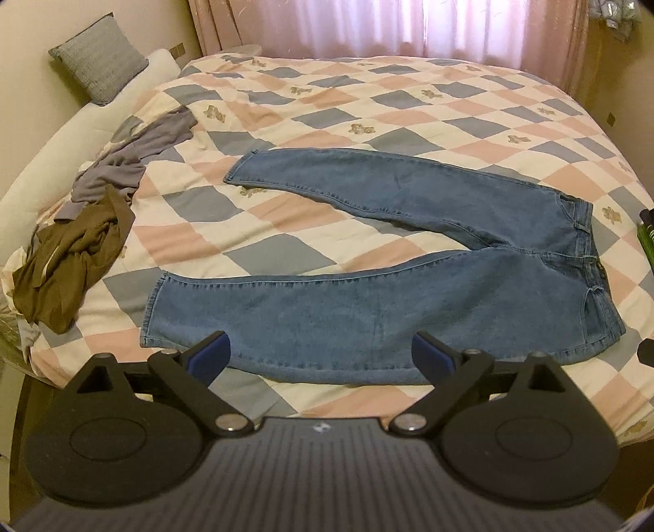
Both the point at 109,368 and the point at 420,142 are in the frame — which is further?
the point at 420,142

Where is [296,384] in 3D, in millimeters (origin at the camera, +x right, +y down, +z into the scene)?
(-42, 197, 454)

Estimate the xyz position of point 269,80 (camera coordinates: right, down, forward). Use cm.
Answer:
(-21.5, -72.5, 106.7)

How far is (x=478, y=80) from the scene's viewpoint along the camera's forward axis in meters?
0.994

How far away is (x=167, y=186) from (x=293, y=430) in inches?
31.64

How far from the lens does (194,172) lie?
0.761 meters

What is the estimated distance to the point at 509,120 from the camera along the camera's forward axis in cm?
82.0

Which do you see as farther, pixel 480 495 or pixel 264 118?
pixel 264 118

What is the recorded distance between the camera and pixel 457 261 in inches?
20.16

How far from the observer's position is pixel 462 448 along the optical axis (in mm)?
48

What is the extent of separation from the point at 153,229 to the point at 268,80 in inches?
32.14

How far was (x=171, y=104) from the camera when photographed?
32.35 inches

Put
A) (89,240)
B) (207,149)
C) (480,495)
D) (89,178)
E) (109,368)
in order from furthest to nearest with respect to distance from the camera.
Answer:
1. (207,149)
2. (89,178)
3. (89,240)
4. (109,368)
5. (480,495)

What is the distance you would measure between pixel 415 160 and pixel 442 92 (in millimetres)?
493

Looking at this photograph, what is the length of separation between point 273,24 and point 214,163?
1.488 metres

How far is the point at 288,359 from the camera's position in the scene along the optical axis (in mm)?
475

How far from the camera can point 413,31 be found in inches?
57.94

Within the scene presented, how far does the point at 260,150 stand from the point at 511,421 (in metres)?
0.889

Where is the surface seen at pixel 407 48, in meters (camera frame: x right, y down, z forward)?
(0.554, -1.381, 1.584)

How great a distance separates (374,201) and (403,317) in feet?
0.953

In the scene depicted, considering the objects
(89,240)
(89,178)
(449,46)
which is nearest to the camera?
(89,240)

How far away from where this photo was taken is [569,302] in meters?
0.423

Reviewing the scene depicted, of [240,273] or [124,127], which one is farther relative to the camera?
[124,127]
